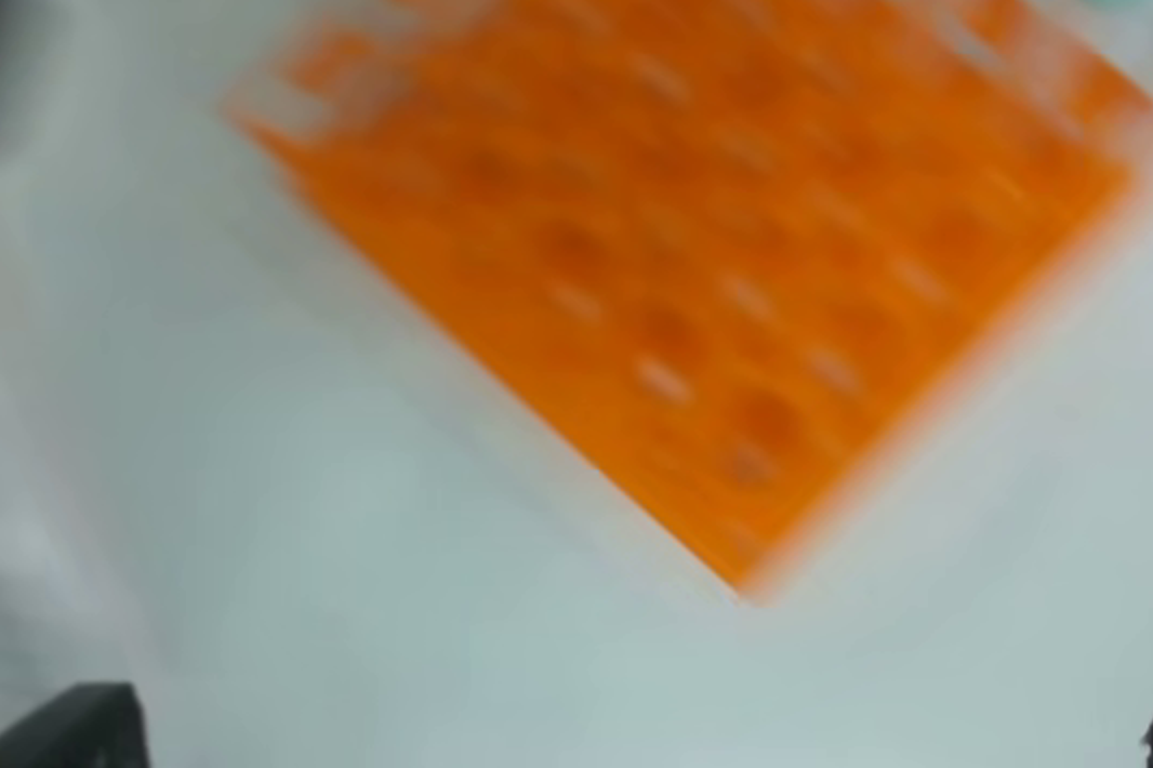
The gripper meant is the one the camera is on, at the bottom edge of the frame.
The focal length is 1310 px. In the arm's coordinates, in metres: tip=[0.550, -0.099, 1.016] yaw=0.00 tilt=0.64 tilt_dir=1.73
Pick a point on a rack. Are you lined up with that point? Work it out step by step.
Rack: at (710, 241)
Where the gripper would land if lowered vertically: (689, 753)
Gap right in the image ≈ 0.009 m
Gap up in the image ≈ 0.132 m
Image right, in the arm's axes = (cos(yaw), sin(yaw)) = (cos(0.00), sin(0.00)) = (1.000, 0.000)
Image up, in the arm's axes = (-sin(yaw), cos(yaw)) = (0.000, 1.000)
Move = gap right · image right + gap up · image up = 0.009 · (1.000, 0.000) + 0.132 · (0.000, 1.000) = (0.009, 0.132) m
New position = tip + move = (0.550, -0.099) + (0.009, 0.132) = (0.559, 0.033) m
Length of the move = √(0.009² + 0.132²) = 0.132 m
Lined up (within 0.02 m)? 0.132 ≥ 0.02, so no
